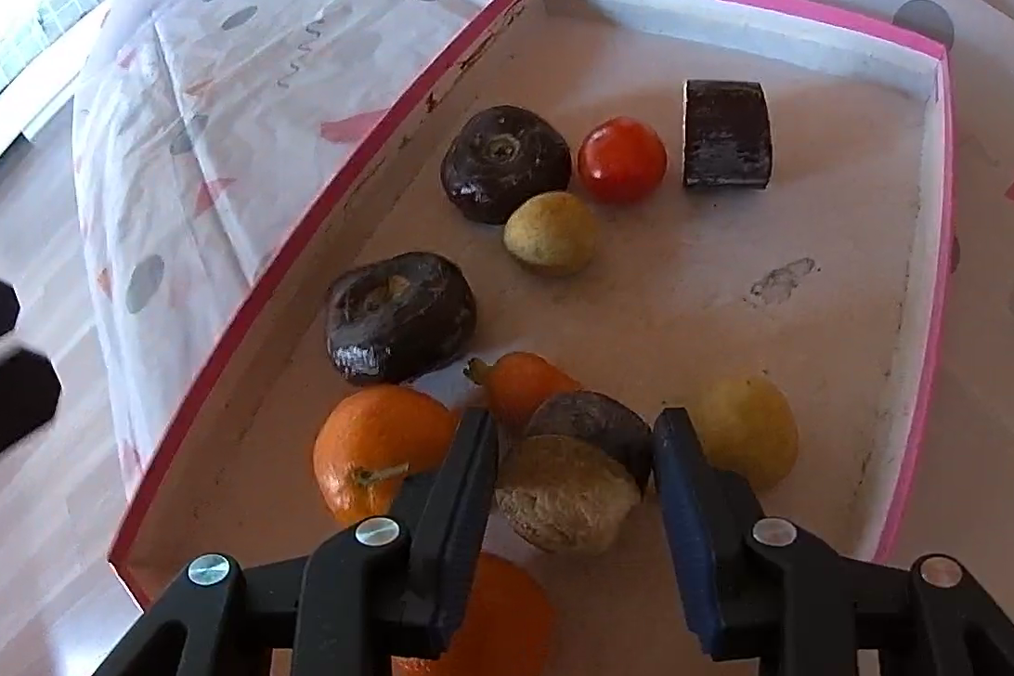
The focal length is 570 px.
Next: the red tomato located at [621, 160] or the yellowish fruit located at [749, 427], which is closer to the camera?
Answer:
The nearer one is the yellowish fruit.
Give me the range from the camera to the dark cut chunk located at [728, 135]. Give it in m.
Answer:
Depth: 0.163m.
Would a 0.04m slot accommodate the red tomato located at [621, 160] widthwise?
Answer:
Yes
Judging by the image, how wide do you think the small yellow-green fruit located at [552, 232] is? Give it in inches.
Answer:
Close to 1.0in.
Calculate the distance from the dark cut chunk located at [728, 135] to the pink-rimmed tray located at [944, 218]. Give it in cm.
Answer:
Around 7.1cm, point to point.
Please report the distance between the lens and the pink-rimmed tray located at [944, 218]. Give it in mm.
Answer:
It's roughly 142mm from the lens.
